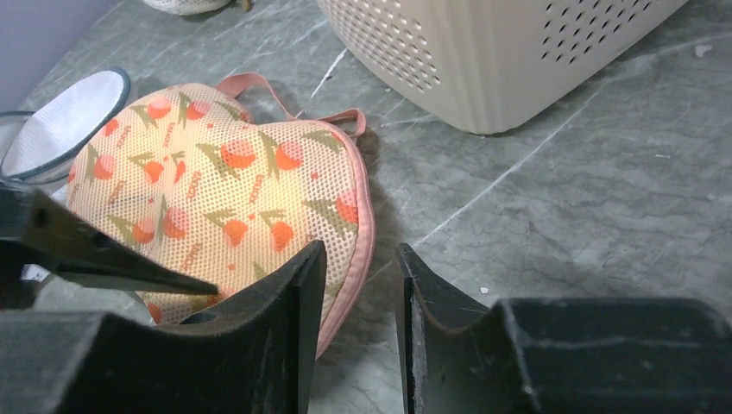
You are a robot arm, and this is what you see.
How far ahead, along the approach direction, is the laundry basket seen at 483,59 from the gripper fingers? Use cm. Round it. Return JSON.
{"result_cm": 9}

Are you pointing at the laundry basket seen at 483,59 closely enough that the miss is under 5 centimeters? Return JSON.
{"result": false}

